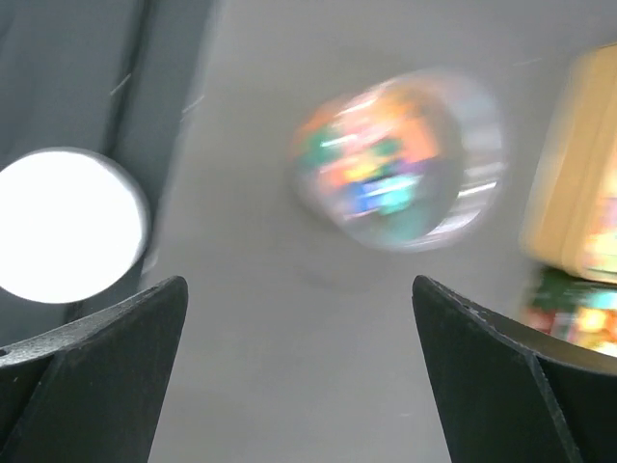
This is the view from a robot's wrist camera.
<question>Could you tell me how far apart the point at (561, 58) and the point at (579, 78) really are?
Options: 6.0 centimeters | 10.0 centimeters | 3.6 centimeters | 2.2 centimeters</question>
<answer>2.2 centimeters</answer>
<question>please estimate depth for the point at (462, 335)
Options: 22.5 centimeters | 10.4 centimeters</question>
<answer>10.4 centimeters</answer>
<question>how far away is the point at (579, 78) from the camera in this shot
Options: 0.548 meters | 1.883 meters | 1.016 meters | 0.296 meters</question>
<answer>0.296 meters</answer>
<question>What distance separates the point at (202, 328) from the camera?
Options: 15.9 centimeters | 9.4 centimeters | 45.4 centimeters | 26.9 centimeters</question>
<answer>26.9 centimeters</answer>
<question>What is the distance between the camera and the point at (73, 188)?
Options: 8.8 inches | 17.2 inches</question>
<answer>8.8 inches</answer>
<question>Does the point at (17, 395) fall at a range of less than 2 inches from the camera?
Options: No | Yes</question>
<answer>No</answer>
